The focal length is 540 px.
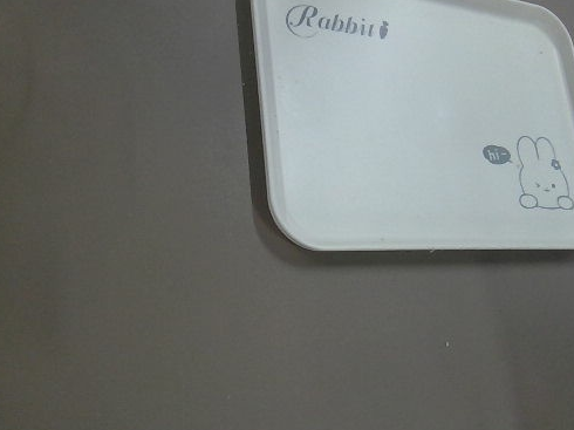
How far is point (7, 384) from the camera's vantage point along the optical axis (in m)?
0.26

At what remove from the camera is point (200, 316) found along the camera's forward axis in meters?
0.31

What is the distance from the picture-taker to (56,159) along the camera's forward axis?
0.30 m

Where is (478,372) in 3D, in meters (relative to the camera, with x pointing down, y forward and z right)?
(0.108, 0.372, 0.131)

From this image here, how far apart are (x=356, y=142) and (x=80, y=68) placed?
185 mm

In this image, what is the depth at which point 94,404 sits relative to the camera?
0.27m

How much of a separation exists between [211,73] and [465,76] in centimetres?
21.4

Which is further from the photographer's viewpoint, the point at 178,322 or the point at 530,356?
the point at 530,356

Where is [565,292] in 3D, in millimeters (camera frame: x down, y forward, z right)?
(60, 427, 215)

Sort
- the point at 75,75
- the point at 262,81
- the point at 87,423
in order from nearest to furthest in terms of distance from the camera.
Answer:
the point at 87,423, the point at 75,75, the point at 262,81

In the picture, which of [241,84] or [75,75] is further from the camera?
[241,84]

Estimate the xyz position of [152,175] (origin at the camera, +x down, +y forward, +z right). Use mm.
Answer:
(-23, 319, -79)

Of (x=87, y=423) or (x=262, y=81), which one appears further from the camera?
(x=262, y=81)

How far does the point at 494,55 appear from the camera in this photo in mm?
471

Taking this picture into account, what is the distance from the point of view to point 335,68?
1.305ft

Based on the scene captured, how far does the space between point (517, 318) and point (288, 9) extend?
0.28 m

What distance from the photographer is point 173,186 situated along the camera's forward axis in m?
0.32

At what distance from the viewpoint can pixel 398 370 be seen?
348mm

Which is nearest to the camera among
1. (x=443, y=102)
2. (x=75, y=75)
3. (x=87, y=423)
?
(x=87, y=423)

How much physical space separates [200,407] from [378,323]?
0.13 metres

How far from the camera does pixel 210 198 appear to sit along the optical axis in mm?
330

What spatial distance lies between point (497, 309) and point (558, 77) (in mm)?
233

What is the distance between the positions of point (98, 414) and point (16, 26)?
0.22m
